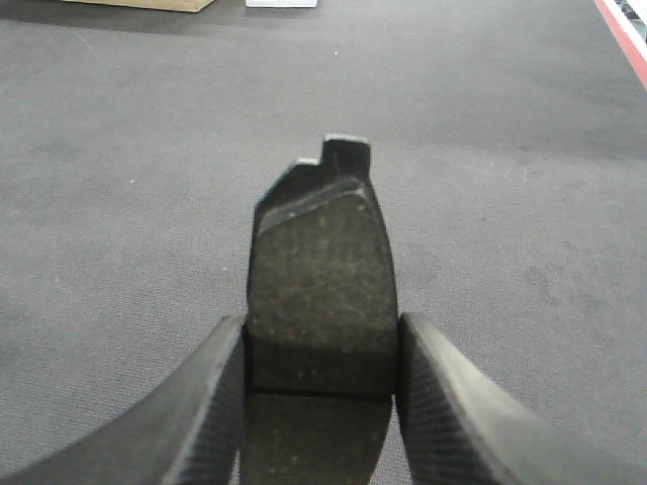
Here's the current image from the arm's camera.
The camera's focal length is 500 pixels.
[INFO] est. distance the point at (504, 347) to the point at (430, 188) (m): 0.21
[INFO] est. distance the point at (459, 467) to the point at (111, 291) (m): 0.41
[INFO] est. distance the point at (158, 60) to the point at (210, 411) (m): 0.82
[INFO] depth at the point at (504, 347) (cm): 38
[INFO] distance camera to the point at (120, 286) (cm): 43
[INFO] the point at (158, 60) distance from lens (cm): 80
